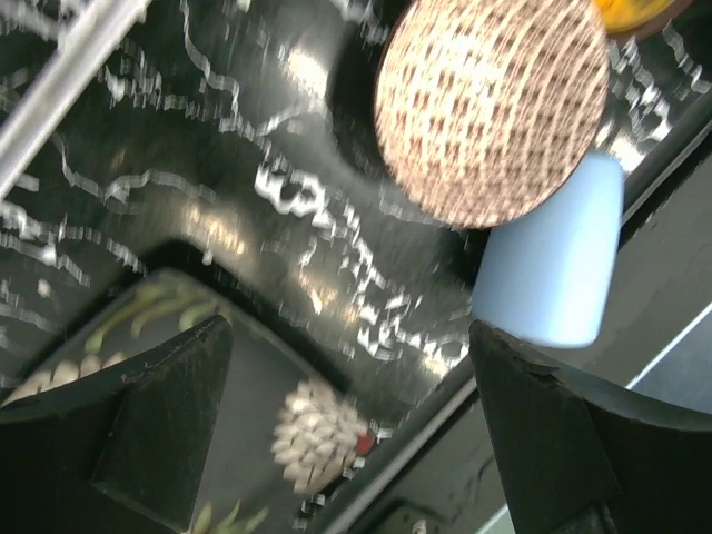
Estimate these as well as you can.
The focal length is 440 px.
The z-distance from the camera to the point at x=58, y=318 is 0.25 meters.
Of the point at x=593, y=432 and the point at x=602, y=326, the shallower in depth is the point at x=593, y=432.
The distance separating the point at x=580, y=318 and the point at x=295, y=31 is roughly 0.22 meters.
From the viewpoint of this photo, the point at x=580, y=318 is 0.24 meters away.
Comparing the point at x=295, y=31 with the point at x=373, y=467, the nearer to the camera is the point at x=295, y=31.
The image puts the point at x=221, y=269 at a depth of 0.26 meters.
